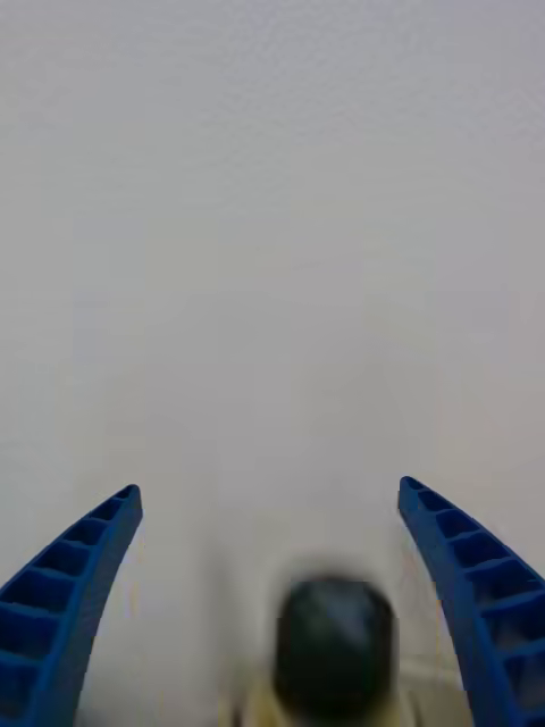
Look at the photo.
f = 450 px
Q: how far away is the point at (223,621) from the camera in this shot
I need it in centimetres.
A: Approximately 20.3 cm
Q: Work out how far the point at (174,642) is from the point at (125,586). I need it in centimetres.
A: Approximately 3.5 cm
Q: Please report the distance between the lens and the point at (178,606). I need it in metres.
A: Approximately 0.206 m
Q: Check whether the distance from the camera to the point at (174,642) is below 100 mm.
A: No
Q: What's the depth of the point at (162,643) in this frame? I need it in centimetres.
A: Approximately 20.8 cm
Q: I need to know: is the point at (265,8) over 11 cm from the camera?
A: Yes
